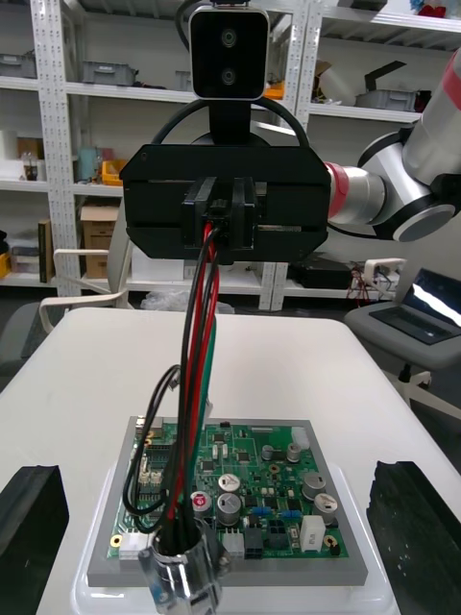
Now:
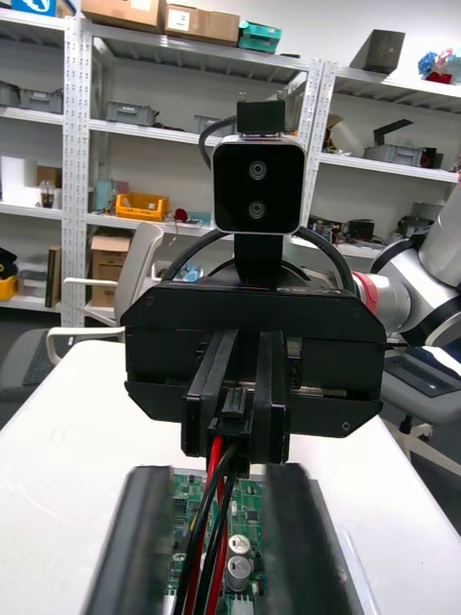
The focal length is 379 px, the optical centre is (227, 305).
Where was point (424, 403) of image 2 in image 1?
[421, 350]
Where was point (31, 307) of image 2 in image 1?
[26, 283]
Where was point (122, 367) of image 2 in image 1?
[116, 332]
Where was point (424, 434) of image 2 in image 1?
[424, 382]
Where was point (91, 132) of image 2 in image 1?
[69, 96]
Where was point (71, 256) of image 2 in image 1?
[61, 229]
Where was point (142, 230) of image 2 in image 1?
hidden
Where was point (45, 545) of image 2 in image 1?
hidden
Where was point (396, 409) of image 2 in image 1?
[394, 358]
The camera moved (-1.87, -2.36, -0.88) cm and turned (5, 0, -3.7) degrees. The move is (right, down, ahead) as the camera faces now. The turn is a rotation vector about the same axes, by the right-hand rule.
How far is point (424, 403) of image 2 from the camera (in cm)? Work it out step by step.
Match in image 1: (421, 350)
Lens distortion: small
With the camera's turn undone = (421, 350) rotated by (-5, 0, 3.7) degrees = (420, 397)
Disparity in y = 397 - 403 = -6 px, too small to triangulate
Depth ~ 140.9 cm
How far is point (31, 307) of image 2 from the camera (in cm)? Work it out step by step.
Match in image 1: (26, 283)
Lens distortion: small
With the camera's turn undone = (26, 283) rotated by (-5, 0, 3.7) degrees = (27, 303)
Disparity in x = 27 - 31 = -4 px, too small to triangulate
Depth ~ 257.9 cm
